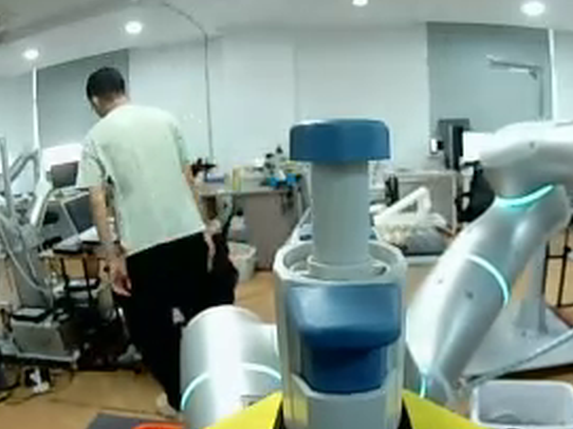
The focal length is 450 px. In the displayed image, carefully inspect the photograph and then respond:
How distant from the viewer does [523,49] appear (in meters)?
4.816

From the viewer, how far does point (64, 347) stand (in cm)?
238.7

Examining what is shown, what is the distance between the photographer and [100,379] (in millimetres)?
2343

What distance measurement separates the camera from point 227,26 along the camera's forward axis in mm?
4830

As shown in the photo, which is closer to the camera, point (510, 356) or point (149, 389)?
point (510, 356)

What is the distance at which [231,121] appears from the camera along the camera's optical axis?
17.405 ft

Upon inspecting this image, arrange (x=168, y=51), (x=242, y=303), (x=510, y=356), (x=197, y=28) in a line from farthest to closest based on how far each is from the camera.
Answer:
(x=168, y=51), (x=197, y=28), (x=242, y=303), (x=510, y=356)

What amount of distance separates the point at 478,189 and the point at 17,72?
608.9 cm

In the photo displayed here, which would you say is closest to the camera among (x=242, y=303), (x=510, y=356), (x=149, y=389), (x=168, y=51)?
(x=510, y=356)

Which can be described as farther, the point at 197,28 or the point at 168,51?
the point at 168,51

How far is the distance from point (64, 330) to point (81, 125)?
13.214 feet

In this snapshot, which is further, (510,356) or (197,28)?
(197,28)

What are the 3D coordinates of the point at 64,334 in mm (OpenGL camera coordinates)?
(-1350, -701, -2399)

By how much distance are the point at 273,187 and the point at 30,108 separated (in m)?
4.317

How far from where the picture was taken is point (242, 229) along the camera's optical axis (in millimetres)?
4165

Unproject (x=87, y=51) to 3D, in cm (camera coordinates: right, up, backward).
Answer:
(-260.1, 208.5, -512.9)

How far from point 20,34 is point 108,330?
10.014 ft

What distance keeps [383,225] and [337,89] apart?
340.2cm

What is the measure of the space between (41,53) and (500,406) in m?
5.697

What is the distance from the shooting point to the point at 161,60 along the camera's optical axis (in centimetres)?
535.5

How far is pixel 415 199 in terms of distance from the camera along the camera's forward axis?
7.494 feet

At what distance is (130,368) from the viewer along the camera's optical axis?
2.463 metres

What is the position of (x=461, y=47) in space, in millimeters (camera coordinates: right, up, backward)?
(2088, 2067, -4916)
